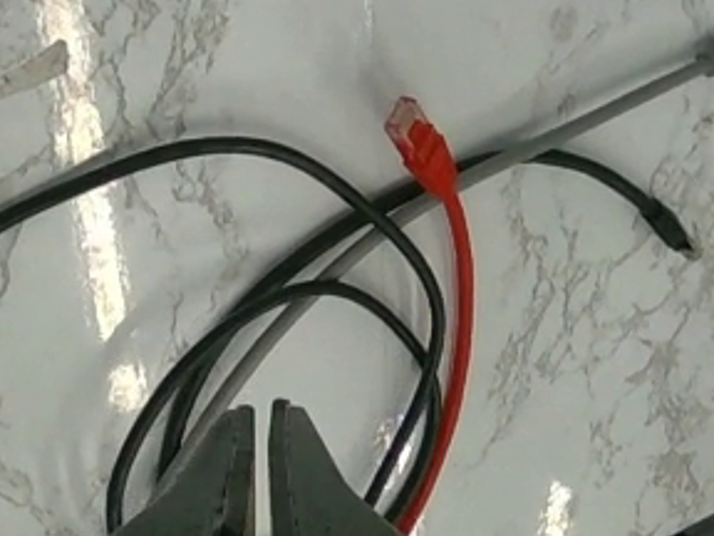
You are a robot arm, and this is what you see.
<question>If I'm looking through this camera, how far away is the spot at column 100, row 6 (inches)?</question>
<answer>Maybe 10.7 inches.</answer>
<question>Is the spot at column 207, row 306 nearer than 30 inches to the camera or not?</question>
<answer>yes</answer>
<question>Find the distance between the spot at column 606, row 68 and the camera. [inches]</question>
<answer>15.1 inches from the camera.</answer>
<question>Distance between the spot at column 140, row 125 and the spot at column 606, row 68 please
[inches]</question>
<answer>They're about 7.4 inches apart.</answer>
<question>Of the spot at column 140, row 125 and the spot at column 690, row 95, which has the smaller depth?</question>
<answer>The spot at column 140, row 125.</answer>
<question>How far is the spot at column 149, row 107 from where the picture was taken (inches)?</question>
<answer>11.4 inches or so.</answer>
<question>What's the distance from my viewpoint to the spot at column 482, row 495 (inches)?</question>
<answer>Maybe 17.0 inches.</answer>
